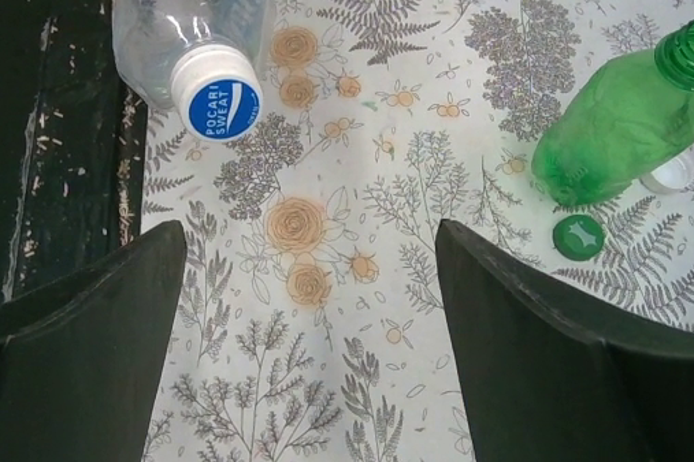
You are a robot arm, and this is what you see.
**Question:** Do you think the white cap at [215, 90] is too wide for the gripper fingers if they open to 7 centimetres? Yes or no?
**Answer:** No.

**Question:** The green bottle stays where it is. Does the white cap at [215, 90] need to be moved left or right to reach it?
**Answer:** Right.

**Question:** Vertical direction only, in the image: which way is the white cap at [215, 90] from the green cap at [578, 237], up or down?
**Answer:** Up.

